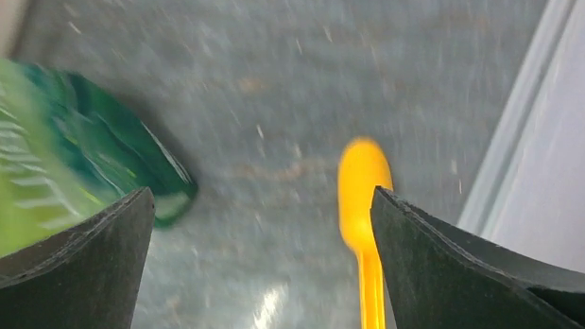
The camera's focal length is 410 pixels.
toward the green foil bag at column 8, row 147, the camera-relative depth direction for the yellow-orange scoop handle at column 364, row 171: closer
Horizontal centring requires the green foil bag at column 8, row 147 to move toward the right.
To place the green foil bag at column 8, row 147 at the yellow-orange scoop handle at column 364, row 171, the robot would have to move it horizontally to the right in the image.
